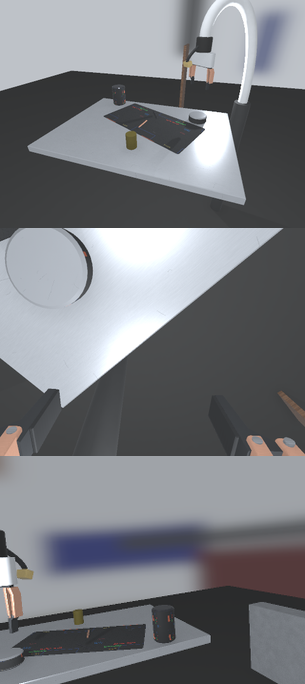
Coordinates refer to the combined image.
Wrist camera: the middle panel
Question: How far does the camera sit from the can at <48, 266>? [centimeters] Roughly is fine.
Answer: Looks like 19 centimeters.

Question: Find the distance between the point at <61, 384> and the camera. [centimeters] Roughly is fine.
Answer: The depth is 28 centimeters.

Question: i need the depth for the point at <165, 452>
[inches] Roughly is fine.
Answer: 65 inches from the camera.

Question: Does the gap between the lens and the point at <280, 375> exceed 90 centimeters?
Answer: Yes

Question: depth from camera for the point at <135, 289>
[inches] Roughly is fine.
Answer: Close to 10 inches.

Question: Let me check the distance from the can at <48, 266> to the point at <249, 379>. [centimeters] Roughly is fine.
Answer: About 149 centimeters.

